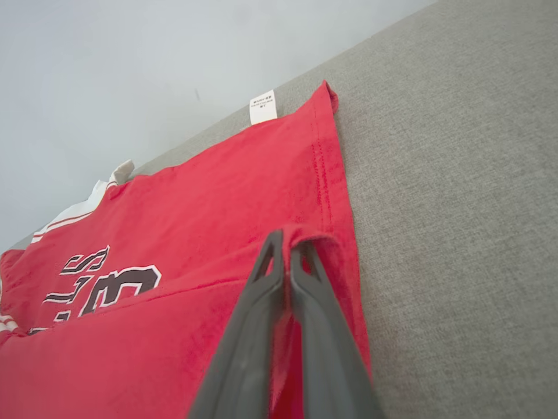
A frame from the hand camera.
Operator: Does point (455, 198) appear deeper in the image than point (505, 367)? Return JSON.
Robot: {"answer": true}
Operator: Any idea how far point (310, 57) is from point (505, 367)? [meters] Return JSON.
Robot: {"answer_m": 0.474}
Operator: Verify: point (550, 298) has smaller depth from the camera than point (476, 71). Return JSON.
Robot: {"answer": true}
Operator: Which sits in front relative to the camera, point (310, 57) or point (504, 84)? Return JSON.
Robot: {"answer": "point (504, 84)"}
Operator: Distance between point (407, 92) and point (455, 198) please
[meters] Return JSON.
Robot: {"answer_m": 0.104}
